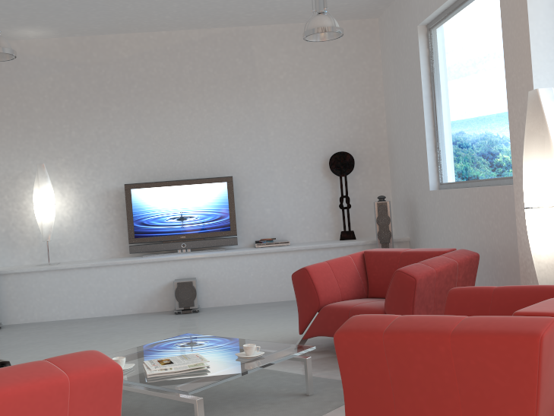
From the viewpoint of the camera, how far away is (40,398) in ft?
7.51

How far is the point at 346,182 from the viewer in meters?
8.64

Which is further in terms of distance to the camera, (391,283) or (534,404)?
(391,283)

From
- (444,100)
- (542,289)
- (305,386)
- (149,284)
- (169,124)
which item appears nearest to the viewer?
(542,289)

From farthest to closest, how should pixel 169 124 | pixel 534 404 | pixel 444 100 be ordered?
pixel 169 124, pixel 444 100, pixel 534 404

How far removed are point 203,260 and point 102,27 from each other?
311 cm

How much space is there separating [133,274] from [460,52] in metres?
4.40

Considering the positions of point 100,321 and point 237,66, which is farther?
point 237,66

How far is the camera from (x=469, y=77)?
6.49 m

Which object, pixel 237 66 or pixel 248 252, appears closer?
pixel 248 252

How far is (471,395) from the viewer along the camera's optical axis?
8.39 feet

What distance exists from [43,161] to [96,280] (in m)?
1.74

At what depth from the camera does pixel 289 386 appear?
438 centimetres

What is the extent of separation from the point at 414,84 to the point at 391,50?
3.11 feet

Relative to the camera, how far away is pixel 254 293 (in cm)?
814

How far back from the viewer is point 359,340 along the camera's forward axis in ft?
9.39

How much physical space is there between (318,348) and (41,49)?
5.46m

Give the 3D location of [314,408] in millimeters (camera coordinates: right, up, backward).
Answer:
(214, -1157, -3921)

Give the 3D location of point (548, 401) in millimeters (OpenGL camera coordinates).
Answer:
(969, -691, -2466)

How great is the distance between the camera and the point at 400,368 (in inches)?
108

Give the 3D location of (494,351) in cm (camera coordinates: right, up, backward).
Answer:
(77, -51, -245)

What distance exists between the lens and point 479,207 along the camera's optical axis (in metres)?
6.16

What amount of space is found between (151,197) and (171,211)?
30 centimetres
